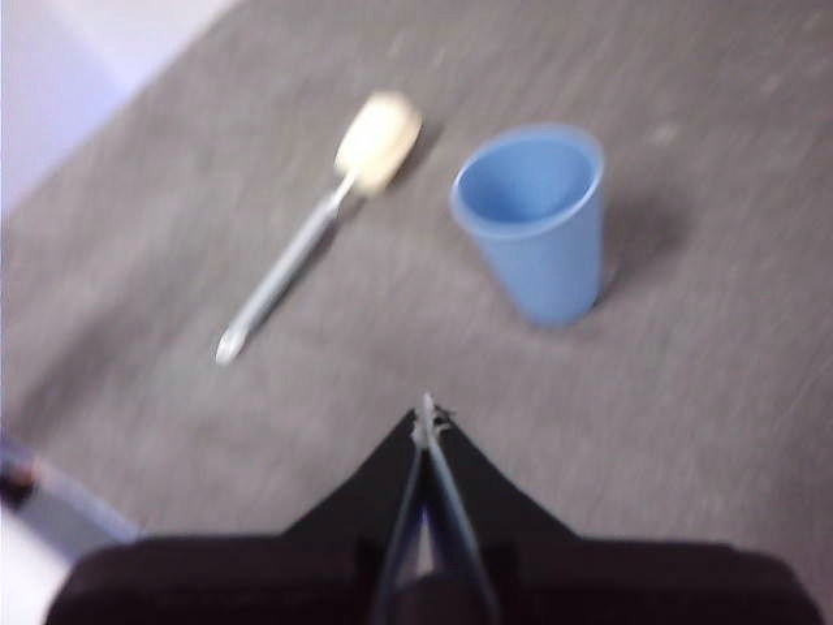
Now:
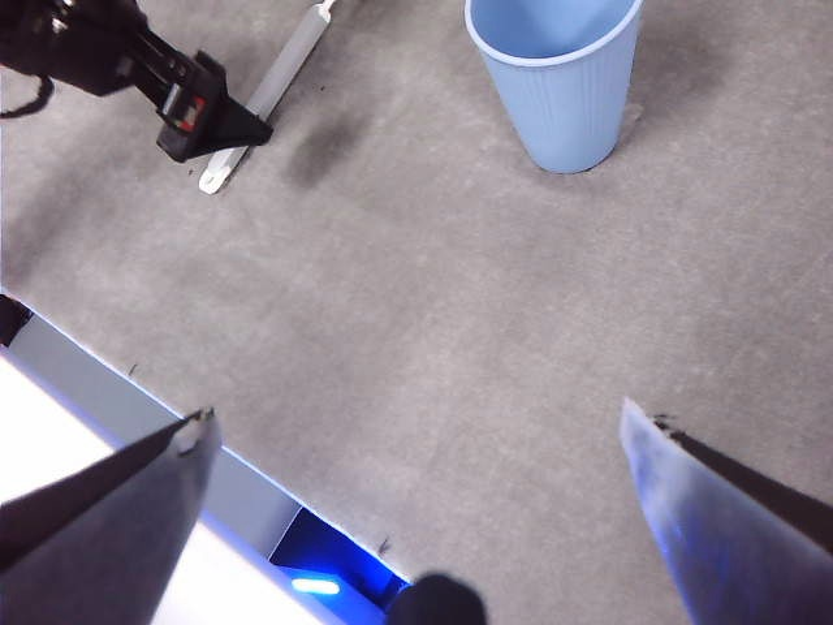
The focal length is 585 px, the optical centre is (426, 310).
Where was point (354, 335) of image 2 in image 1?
hidden
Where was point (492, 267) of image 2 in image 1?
[495, 410]
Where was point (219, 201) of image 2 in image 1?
[234, 366]
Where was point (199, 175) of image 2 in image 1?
[218, 344]
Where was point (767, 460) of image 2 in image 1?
hidden
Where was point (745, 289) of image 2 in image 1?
[738, 420]
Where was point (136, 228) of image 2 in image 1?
[154, 392]
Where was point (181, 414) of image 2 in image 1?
hidden
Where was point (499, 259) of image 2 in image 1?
[500, 402]
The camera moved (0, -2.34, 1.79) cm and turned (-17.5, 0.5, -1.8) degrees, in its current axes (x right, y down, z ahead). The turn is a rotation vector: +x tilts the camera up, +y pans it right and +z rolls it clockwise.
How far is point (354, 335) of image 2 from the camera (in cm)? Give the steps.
Match in image 1: hidden, so can't triangulate
Estimated depth ≈ 36.2 cm
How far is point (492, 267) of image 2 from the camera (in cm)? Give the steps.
Match in image 1: (495, 410)
Lens distortion: small
Corrected for the turn = (495, 410) rotated by (17.5, -0.5, 1.8) degrees = (489, 232)
Parallax in y = 232 - 267 = -35 px
Pixels from centre = 232 - 310 = -78 px
Depth = (focal length × move down - pixels from centre × move ahead) / parallax = (585 × (-2.34) - (-78) × 1.79) / (-35) = (-1368.9 - (-139.62)) / (-35) = -1229.28 / (-35) = 35.1 cm
